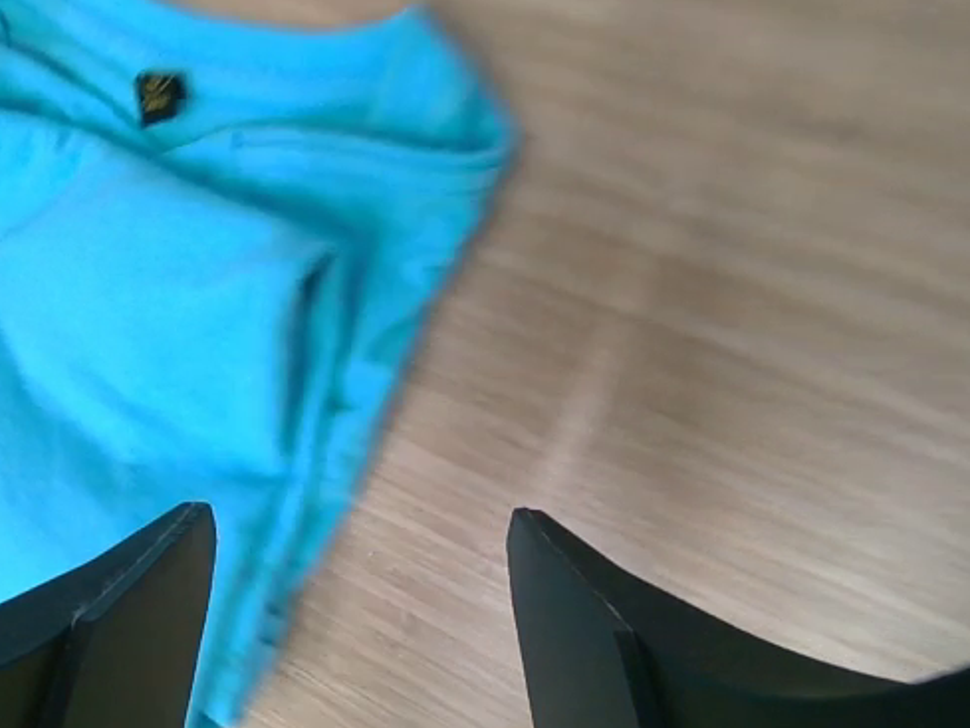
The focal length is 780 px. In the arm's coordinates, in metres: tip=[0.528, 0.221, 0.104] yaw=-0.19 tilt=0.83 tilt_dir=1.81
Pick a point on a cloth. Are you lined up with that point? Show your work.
Cloth: pixel (219, 213)
Spot straight below the gripper: (478, 460)
Gap right in the picture ≈ -0.071 m
Gap up in the picture ≈ 0.070 m
Picture right, in the arm's axes = (cos(yaw), sin(yaw)) = (cos(-0.19), sin(-0.19)) = (0.982, -0.189)
Picture up, in the arm's axes = (-sin(yaw), cos(yaw)) = (0.189, 0.982)
Move = gap right × picture right + gap up × picture up = -0.071 × (0.982, -0.189) + 0.070 × (0.189, 0.982) = (-0.056, 0.082) m
Target = tip + move = (0.528, 0.221) + (-0.056, 0.082) = (0.472, 0.303) m
Distance to move = √((-0.056)² + 0.082²) = 0.099 m
Lined up (within 0.02 m)? 0.099 ≥ 0.02, so no
